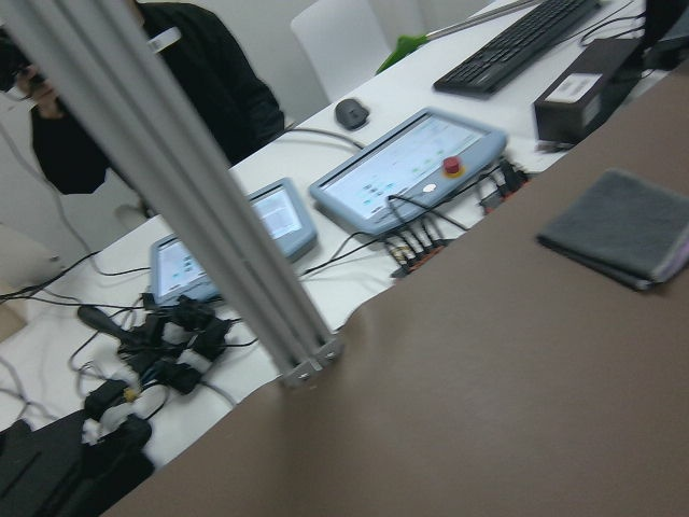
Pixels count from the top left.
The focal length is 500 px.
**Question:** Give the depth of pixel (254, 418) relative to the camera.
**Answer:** 18.5 in or so.

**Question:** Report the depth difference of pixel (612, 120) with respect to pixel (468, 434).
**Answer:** Pixel (612, 120) is 9.4 in farther back.

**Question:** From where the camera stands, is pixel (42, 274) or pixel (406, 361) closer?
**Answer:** Pretty sure it's pixel (406, 361).

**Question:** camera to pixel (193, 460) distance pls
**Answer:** Pixel (193, 460) sits about 18.1 in away.

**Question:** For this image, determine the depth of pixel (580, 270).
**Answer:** Close to 18.7 in.

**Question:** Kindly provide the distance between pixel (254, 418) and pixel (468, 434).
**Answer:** approx 7.8 in

